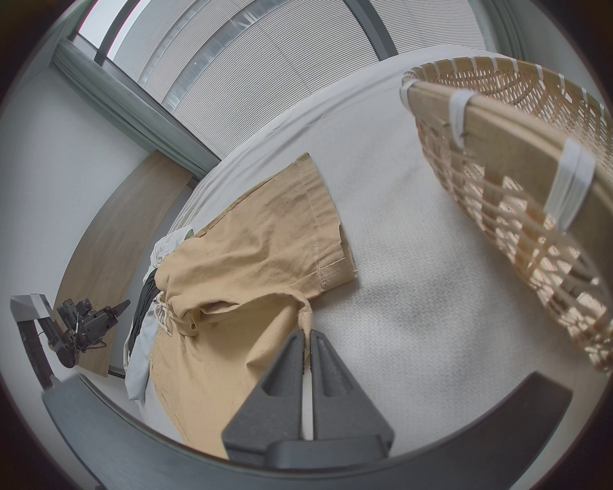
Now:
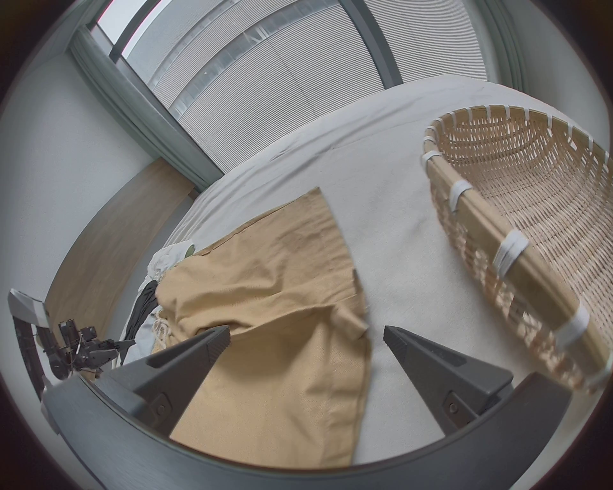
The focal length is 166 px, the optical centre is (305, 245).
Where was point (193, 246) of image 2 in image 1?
[192, 230]
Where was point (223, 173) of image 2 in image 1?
[220, 159]
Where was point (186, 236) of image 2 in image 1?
[186, 223]
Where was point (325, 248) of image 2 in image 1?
[310, 206]
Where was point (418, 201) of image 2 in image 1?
[408, 152]
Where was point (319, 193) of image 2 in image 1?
[307, 157]
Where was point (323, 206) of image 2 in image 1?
[311, 169]
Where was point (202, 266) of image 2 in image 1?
[198, 245]
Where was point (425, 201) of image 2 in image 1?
[416, 150]
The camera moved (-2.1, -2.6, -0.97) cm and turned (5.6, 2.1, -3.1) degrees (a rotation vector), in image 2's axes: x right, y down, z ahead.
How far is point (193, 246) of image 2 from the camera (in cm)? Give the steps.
In image 1: (192, 230)
Lens distortion: too large to triangulate
Depth by eye ≈ 47.7 cm
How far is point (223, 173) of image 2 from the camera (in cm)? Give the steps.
In image 1: (220, 159)
Lens distortion: too large to triangulate
Depth by eye ≈ 120.2 cm
